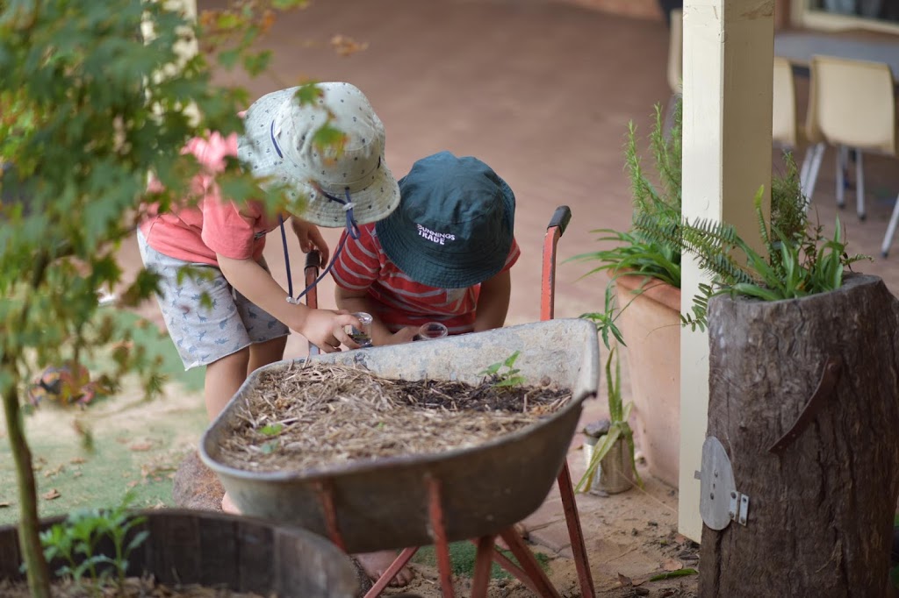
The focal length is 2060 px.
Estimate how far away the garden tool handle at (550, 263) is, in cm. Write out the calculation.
Opposite edges: (562, 205), (541, 320)
Actual size ≈ 27.7 cm
Size in the image = sqrt((562 - 541)^2 + (320 - 205)^2) = 117 px
Distance from the camera = focal length * actual size / size in the image = 2060 * 27.7 / 117 = 487.7 cm
